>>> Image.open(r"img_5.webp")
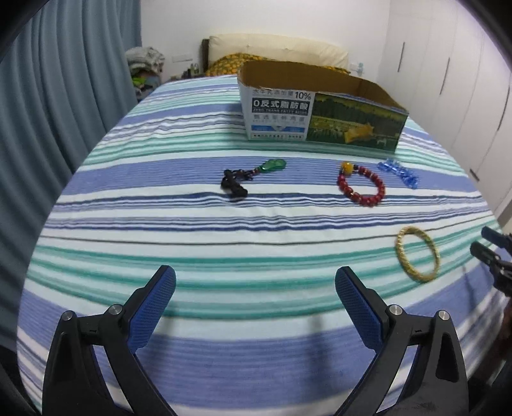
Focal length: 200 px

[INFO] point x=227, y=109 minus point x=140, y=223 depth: 17.9cm
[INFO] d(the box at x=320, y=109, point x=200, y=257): 23.5cm
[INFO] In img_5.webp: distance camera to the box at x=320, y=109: 23.1cm
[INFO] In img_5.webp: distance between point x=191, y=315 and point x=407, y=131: 58.9cm
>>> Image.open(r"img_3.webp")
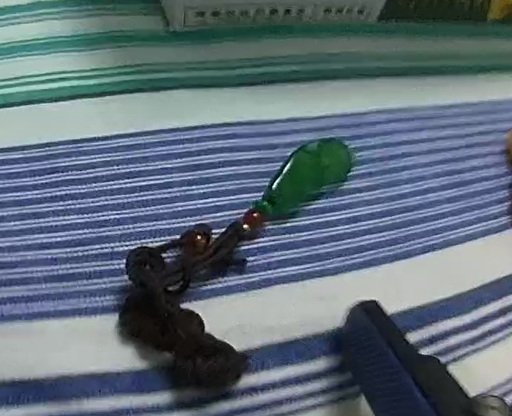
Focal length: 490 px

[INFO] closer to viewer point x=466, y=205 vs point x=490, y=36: point x=466, y=205
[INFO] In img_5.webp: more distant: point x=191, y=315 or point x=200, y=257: point x=200, y=257
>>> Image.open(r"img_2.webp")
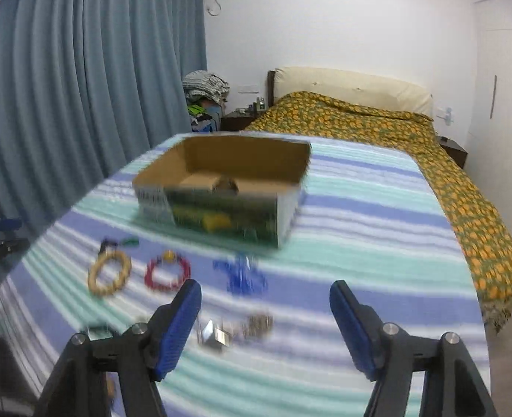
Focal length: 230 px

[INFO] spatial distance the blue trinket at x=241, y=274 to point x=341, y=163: 40.1cm
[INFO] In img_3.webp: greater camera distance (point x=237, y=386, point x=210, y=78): point x=210, y=78
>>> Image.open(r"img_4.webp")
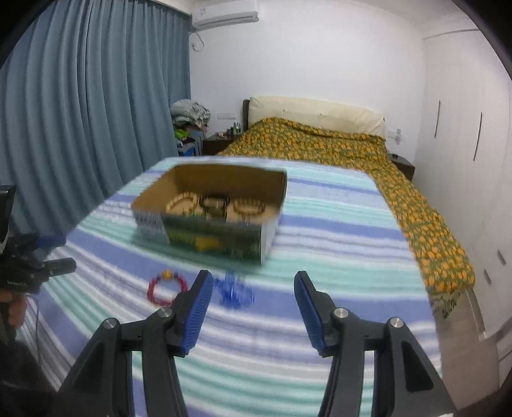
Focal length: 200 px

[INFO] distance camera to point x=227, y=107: 226.4cm
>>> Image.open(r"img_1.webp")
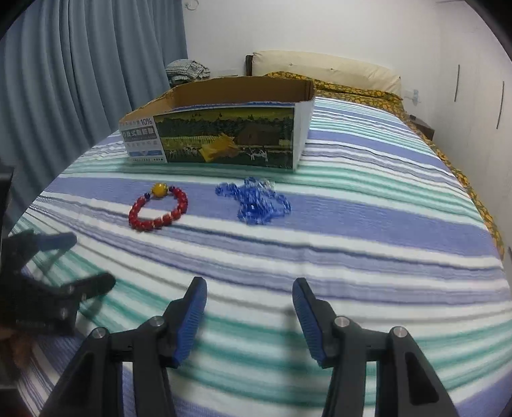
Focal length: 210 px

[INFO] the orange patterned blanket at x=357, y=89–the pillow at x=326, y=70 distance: 37.0cm
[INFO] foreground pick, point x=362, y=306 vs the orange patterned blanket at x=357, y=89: point x=362, y=306
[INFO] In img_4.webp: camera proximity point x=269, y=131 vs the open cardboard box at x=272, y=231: the open cardboard box at x=272, y=231
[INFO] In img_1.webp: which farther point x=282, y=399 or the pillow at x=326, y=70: the pillow at x=326, y=70
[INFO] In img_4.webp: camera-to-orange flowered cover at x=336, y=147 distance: 177.2cm
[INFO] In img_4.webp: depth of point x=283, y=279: 30.0cm
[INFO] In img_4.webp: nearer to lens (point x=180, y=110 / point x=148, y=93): point x=148, y=93
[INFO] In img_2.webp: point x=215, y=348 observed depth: 20.8cm
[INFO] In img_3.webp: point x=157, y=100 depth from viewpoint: 14.5cm
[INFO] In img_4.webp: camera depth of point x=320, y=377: 17.2cm
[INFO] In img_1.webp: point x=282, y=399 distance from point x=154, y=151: 32.5cm
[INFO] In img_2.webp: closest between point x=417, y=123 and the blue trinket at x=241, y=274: the blue trinket at x=241, y=274
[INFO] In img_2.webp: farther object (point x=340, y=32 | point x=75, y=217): point x=340, y=32
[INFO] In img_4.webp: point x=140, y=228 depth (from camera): 36.9cm
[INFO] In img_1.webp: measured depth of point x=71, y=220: 20.6cm
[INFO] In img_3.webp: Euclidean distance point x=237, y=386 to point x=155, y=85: 9.3cm
